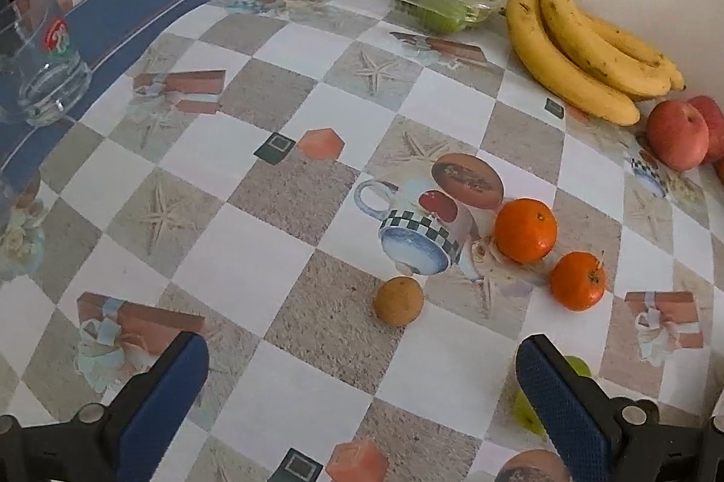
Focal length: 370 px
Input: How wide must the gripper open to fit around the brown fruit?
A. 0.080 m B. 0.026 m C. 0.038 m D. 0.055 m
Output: B
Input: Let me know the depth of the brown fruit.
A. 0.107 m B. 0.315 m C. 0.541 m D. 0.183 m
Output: D
